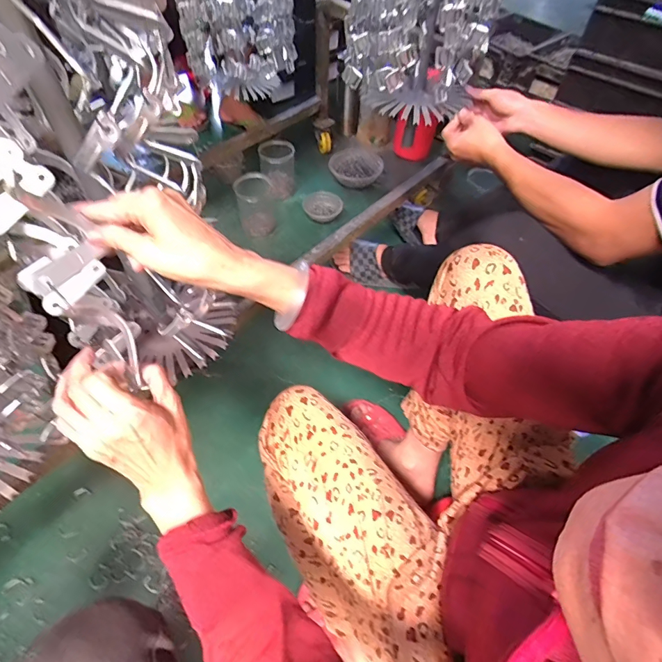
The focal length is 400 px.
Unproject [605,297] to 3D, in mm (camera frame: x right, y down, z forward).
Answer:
(389, -48, 571)

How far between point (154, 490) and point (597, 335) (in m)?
0.372

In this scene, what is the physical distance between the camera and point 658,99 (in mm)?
879

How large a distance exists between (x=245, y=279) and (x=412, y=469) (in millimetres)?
487

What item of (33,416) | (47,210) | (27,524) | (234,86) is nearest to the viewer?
(47,210)

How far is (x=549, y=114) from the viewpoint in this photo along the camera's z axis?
72.3 centimetres

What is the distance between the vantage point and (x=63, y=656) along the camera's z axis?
0.283 meters

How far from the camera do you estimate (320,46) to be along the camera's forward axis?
3.968ft

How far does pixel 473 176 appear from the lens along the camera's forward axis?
42.15 inches

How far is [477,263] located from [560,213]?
0.434 ft

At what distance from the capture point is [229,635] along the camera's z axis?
1.018 ft

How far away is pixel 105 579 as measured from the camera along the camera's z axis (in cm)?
64.9

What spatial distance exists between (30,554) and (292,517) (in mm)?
491

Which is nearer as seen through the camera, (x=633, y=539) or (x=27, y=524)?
(x=633, y=539)

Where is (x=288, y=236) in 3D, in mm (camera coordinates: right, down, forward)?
(-121, -273, 1157)

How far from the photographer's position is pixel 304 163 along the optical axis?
4.311 ft

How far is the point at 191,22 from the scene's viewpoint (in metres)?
0.858

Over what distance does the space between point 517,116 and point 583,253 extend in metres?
0.356

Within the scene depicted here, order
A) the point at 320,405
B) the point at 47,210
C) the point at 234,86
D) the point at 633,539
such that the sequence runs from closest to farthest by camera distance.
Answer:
the point at 633,539
the point at 47,210
the point at 320,405
the point at 234,86

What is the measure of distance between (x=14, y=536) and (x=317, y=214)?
981 millimetres

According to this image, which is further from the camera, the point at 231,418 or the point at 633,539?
the point at 231,418

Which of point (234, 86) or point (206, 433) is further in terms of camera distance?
point (234, 86)

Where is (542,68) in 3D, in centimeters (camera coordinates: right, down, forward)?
(74.2, -92.3, 141.6)
